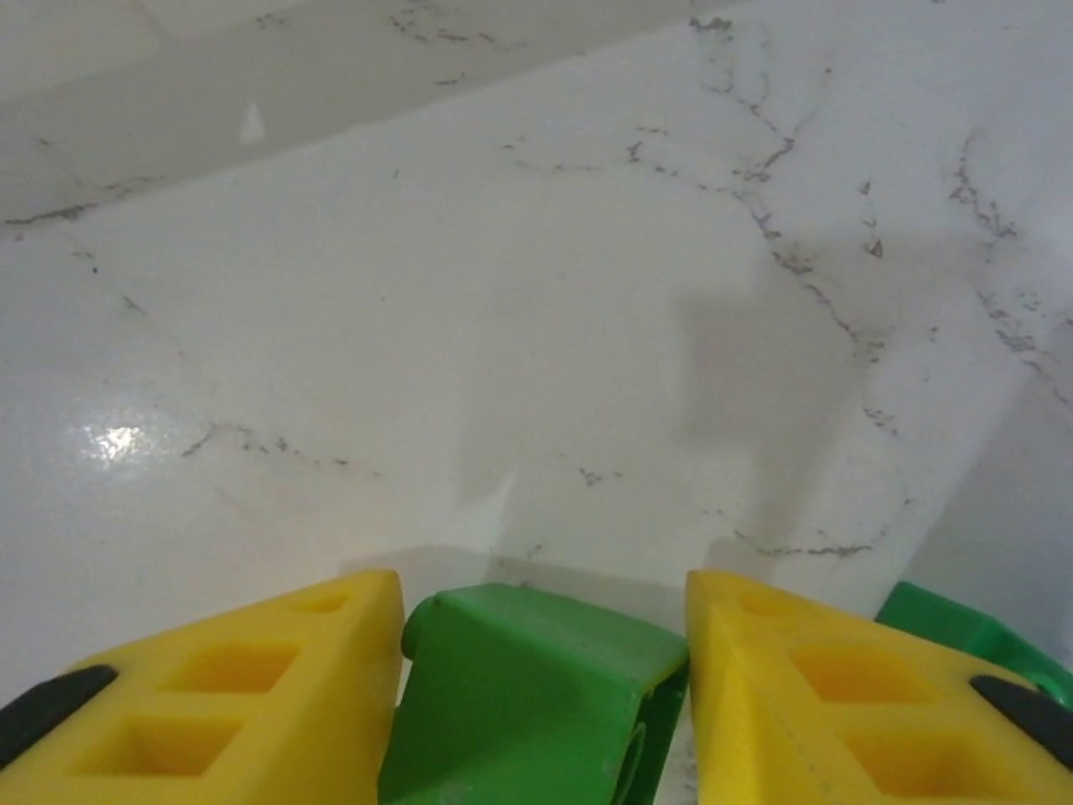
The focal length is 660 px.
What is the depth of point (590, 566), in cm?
10.2
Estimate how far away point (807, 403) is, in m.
0.105
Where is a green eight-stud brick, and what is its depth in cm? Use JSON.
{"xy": [533, 696], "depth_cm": 7.9}
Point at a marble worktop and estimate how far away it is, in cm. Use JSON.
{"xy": [503, 250], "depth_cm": 10.1}
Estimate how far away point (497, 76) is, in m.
0.102
